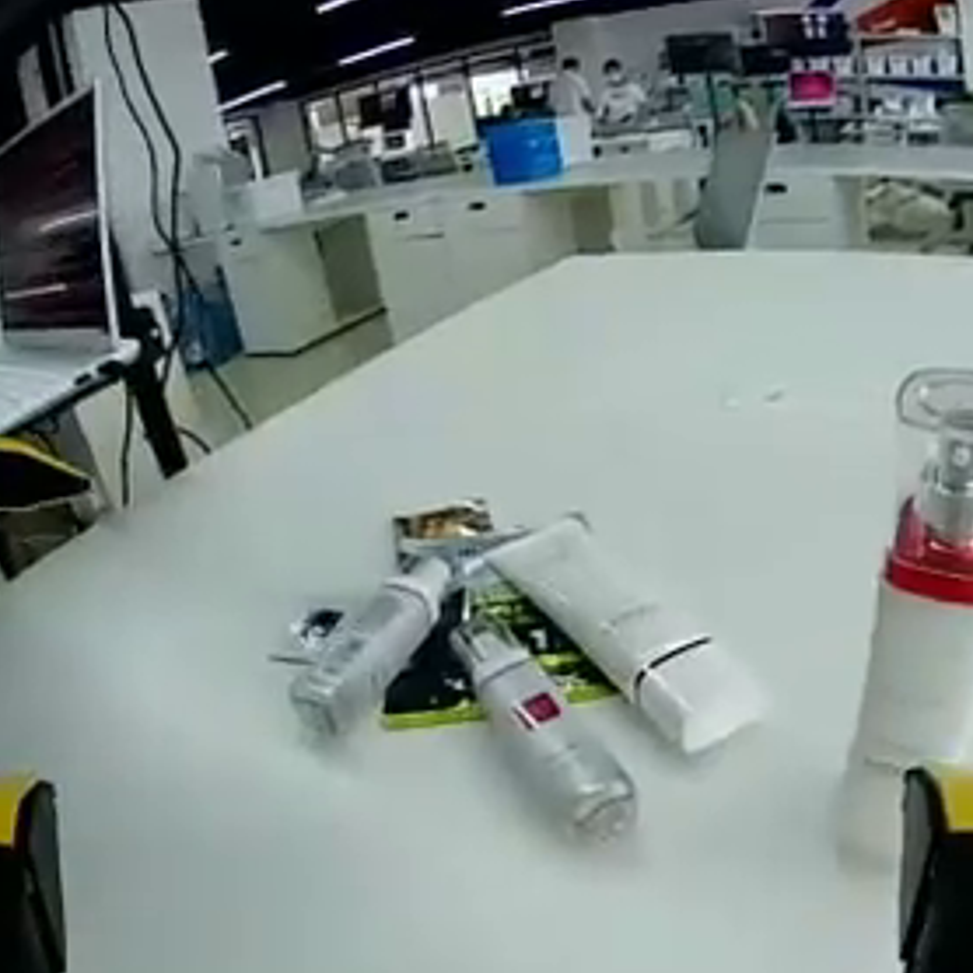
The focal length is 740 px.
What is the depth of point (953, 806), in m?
0.079
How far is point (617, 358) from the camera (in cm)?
71.7
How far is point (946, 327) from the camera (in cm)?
63.4
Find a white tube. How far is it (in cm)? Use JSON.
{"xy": [670, 670], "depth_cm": 28.2}
